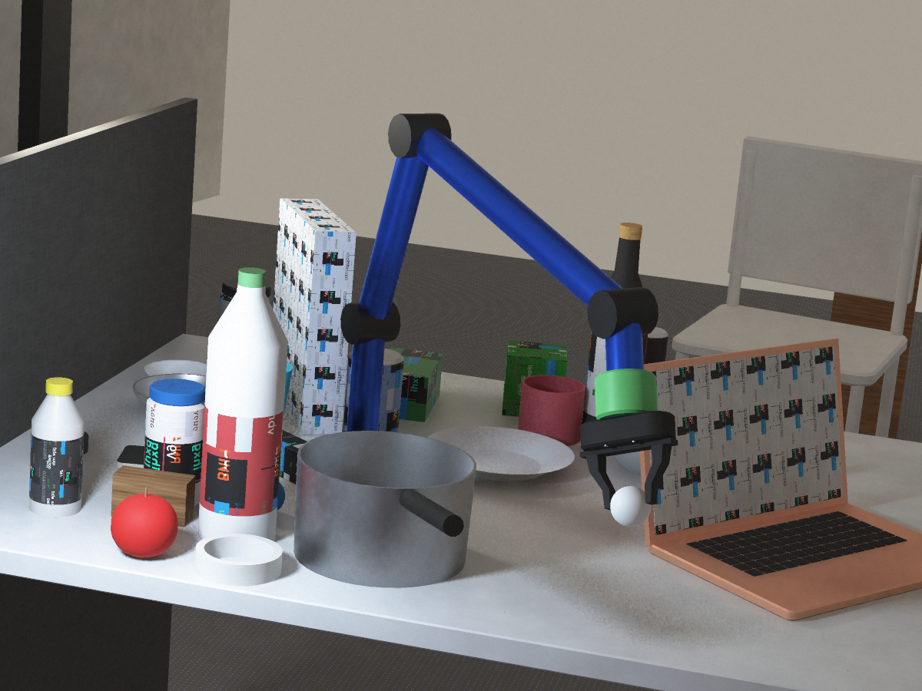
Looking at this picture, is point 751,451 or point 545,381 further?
point 545,381

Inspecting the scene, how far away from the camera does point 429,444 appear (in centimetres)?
235.9

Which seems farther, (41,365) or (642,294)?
(41,365)

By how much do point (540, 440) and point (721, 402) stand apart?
1.105 feet

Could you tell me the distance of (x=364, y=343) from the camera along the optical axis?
255.0 centimetres

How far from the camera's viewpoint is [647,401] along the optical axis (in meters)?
2.15

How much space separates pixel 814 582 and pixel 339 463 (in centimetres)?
55.7

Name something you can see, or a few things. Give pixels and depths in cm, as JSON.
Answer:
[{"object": "laptop", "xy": [770, 485], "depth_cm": 249.9}]

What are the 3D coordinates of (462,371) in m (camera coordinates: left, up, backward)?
(-0.003, -0.073, -5.654)

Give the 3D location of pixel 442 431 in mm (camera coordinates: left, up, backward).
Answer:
(24, -113, -2696)

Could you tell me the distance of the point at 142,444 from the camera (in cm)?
260.9

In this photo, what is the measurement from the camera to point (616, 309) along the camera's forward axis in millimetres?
2166

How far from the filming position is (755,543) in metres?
2.41

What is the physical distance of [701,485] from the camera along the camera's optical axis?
2428mm

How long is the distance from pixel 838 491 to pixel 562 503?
1.160ft

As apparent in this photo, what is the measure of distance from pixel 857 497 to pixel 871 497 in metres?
0.02

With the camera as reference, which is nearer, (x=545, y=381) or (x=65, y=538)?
(x=65, y=538)

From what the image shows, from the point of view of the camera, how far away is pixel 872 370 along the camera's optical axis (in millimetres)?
4234
